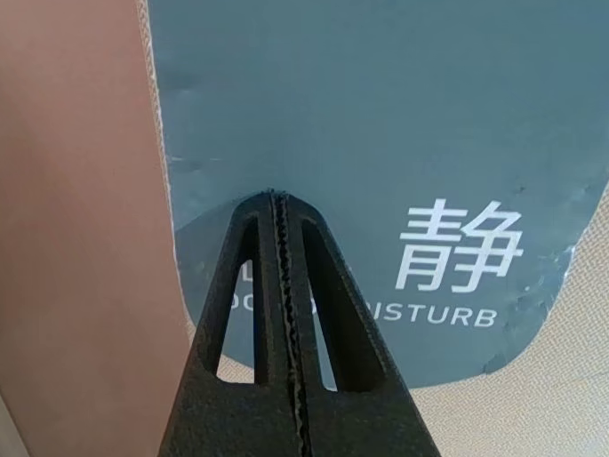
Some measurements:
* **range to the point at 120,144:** 0.38 meters
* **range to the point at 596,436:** 0.23 meters
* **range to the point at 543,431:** 0.23 meters
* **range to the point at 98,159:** 0.39 meters
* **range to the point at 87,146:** 0.38 meters
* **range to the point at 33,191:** 0.42 meters
